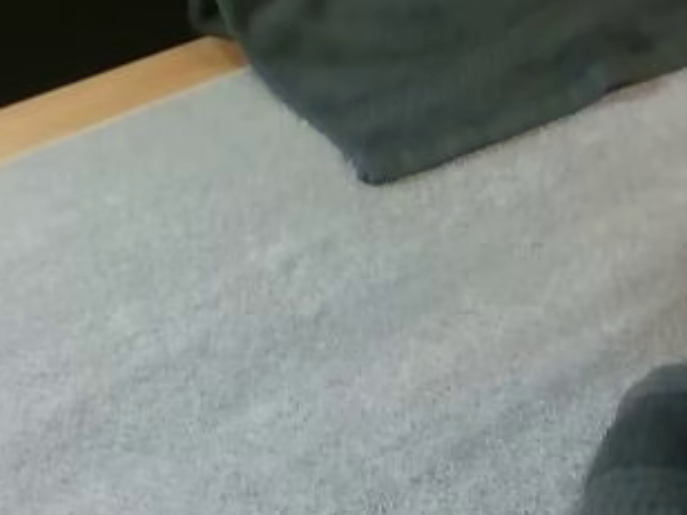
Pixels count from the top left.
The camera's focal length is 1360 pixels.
(1) Compare the depth of the surface at column 527, row 286 and the surface at column 45, row 460; which is closer to the camera?
Solution: The surface at column 45, row 460 is in front.
(2) Compare the depth of the surface at column 572, row 63 and the surface at column 219, row 500; which is closer to the camera?
Solution: The surface at column 219, row 500 is in front.
(3) Compare the depth of the surface at column 529, row 181 and the surface at column 79, row 391; which is closer to the camera?
Solution: The surface at column 79, row 391 is in front.
(4) camera to the surface at column 90, row 440 distance pls
[centimeters]
Solution: Maybe 44.9 cm.
